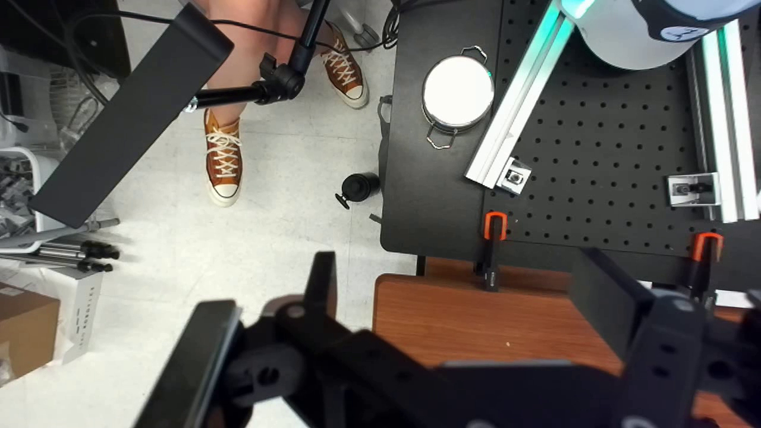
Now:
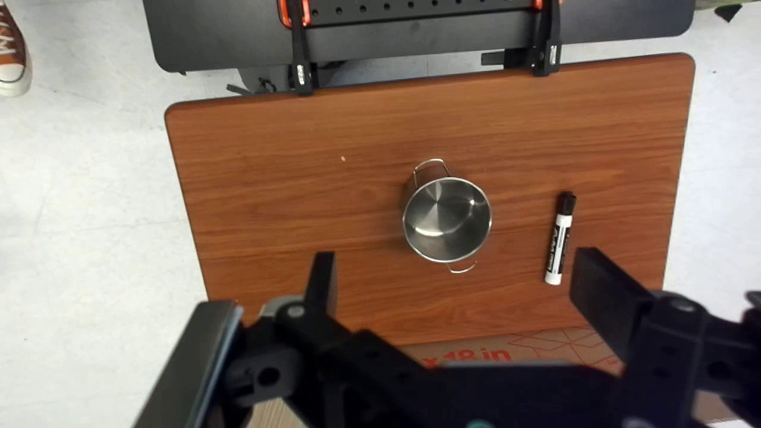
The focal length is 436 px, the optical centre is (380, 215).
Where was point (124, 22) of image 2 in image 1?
[303, 153]
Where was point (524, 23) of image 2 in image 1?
[678, 267]
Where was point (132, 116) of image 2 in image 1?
[288, 224]
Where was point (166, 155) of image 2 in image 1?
[305, 261]
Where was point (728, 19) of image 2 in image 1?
out of view
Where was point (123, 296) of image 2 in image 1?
hidden
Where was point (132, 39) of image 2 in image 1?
[305, 167]
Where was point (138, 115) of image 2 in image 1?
[293, 225]
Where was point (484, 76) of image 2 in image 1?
hidden
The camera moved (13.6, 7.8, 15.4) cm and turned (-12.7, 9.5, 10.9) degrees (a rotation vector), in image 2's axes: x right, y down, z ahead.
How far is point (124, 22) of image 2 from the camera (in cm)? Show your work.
Match in image 1: (303, 153)
Lens distortion: small
With the camera's turn undone = (303, 153) rotated by (12.7, -9.5, -10.9) degrees = (197, 69)
Parallax in x = 197 − 124 = 73 px
Pixels from centre = 197 − 380 = -183 px
Depth = (focal length × move right − pixels from centre × move ahead) / parallax = (436 × 13.6 − (-183) × 15.4) / 73 = (5929.6 − (-2818.2)) / 73 = 8747.8 / 73 = 119.8 cm
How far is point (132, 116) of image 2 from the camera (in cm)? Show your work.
Match in image 1: (288, 224)
Lens distortion: small
With the camera's turn undone = (288, 224) rotated by (12.7, -9.5, -10.9) degrees = (201, 150)
Parallax in x = 201 − 132 = 69 px
Pixels from centre = 201 − 380 = -179 px
Depth = (focal length × move right − pixels from centre × move ahead) / parallax = (436 × 13.6 − (-179) × 15.4) / 69 = (5929.6 − (-2756.6)) / 69 = 8686.2 / 69 = 125.9 cm
